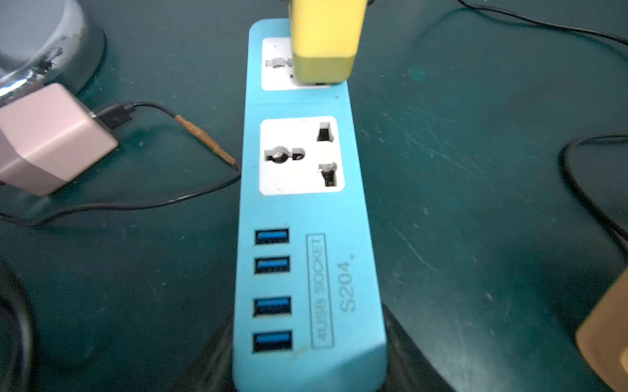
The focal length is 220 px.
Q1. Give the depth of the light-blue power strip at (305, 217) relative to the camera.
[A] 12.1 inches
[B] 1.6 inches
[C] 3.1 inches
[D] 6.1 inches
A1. C

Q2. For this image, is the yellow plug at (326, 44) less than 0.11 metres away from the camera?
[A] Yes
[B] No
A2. A

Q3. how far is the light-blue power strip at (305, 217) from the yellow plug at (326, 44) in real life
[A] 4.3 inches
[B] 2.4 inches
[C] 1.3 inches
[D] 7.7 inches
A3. B

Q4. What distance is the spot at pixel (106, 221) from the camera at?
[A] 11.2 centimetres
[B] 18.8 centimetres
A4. A

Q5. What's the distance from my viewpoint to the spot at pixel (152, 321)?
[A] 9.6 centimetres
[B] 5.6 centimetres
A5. A

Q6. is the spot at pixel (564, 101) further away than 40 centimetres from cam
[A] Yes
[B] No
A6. B

